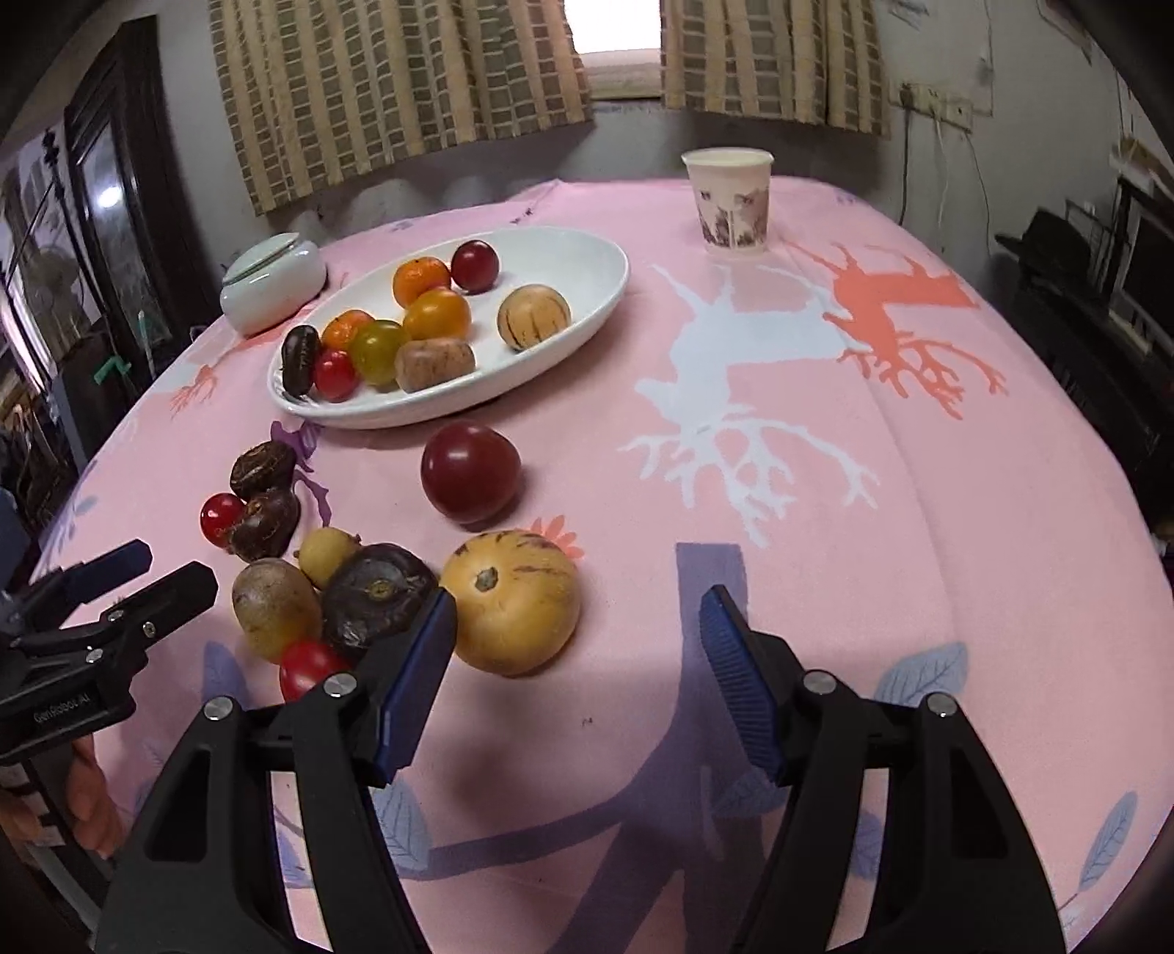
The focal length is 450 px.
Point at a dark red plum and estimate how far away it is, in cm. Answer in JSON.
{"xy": [470, 472], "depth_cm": 16.2}
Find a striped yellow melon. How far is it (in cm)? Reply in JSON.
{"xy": [512, 600], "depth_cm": 12.1}
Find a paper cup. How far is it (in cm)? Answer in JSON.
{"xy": [728, 189], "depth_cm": 27.2}
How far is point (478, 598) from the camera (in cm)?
12.4
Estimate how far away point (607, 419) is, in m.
0.21
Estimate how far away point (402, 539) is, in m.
0.18
